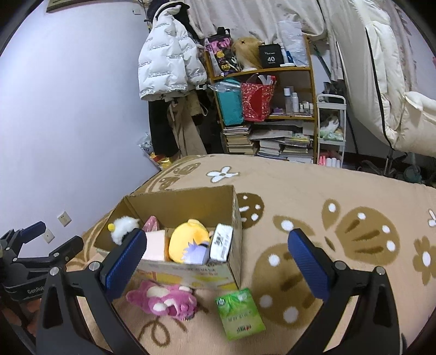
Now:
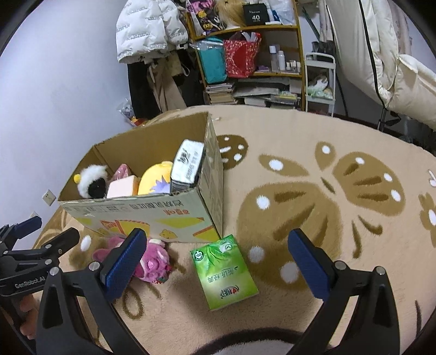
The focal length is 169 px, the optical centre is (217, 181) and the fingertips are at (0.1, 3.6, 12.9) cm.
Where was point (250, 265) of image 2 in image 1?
[260, 309]
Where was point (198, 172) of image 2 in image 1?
[229, 251]
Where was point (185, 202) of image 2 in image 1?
[217, 270]
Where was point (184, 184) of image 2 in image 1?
[219, 261]
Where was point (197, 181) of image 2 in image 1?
[228, 258]
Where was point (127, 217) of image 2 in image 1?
[165, 271]
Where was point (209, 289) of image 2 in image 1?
[228, 326]
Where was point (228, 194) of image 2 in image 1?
[245, 253]
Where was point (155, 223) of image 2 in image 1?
[188, 277]
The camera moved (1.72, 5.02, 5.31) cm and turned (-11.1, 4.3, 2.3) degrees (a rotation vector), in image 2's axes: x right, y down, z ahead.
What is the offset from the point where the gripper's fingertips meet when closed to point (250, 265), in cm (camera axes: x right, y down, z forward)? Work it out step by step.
Match in image 1: (260, 309)
Lens distortion: too large to triangulate
Estimated depth ≈ 18.1 cm
Right of the camera ≈ 3.9 cm
Down from the camera ≈ 10.0 cm
From the fingertips = (right, down, depth) - fingertips = (3.9, 10.0, 18.1) - (0.1, 3.6, 12.9) = (3.8, 6.4, 5.2) cm
Between the fingers? no
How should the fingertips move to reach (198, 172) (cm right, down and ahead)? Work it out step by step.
Match in image 1: (229, 251)
Lens distortion: too large to triangulate
Estimated depth ≈ 13.9 cm
Right of the camera = (x - centre x) * depth / focal length = (198 - 217) * 13.9 / 169 = -1.6 cm
Down from the camera = (y - centre y) * depth / focal length = (172 - 181) * 13.9 / 169 = -0.7 cm
From the fingertips = (right, down, depth) - fingertips = (-1.6, -0.7, 13.9) - (0.1, 3.6, 12.9) = (-1.7, -4.3, 1.0) cm
Between the fingers? no
